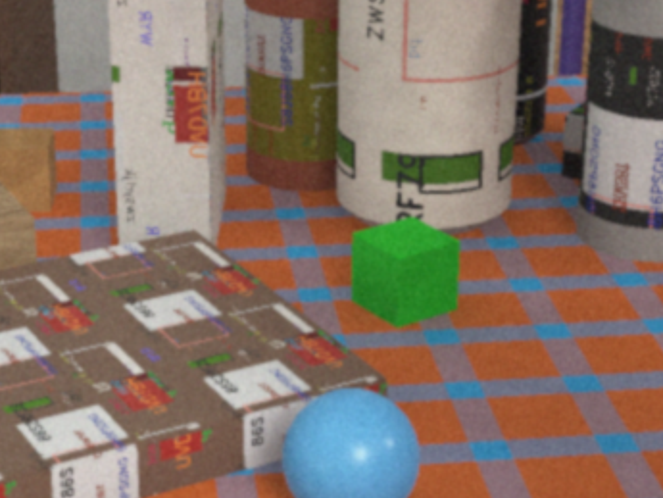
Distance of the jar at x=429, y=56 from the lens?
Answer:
71.8 cm
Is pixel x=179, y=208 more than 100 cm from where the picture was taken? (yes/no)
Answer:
no
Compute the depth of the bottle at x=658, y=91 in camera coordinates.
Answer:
70.3 cm
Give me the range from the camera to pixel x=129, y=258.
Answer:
68.1 cm
